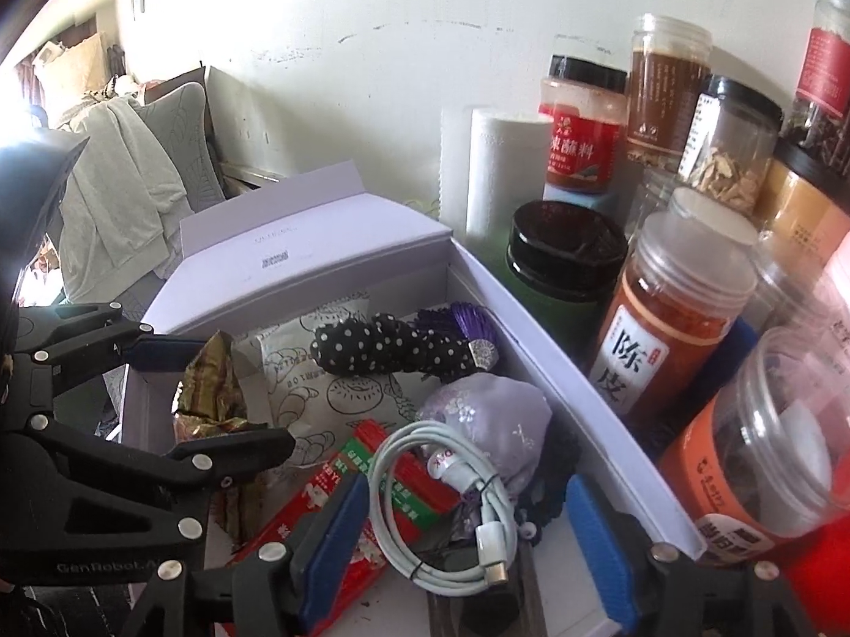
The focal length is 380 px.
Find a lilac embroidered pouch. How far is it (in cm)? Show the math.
Location: (497, 419)
Endpoints: (454, 382), (540, 457)
Span in pixels = sqrt((540 - 454)^2 + (457 - 382)^2) = 114 px
True span ≈ 5.2 cm
Depth = focal length * true span / span in pixels = 380 * 5.2 / 114 = 17.3 cm
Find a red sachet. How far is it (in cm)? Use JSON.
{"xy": [371, 554], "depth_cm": 13.7}
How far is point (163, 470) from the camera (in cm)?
8.3
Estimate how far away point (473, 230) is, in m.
0.271
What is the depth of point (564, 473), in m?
0.168
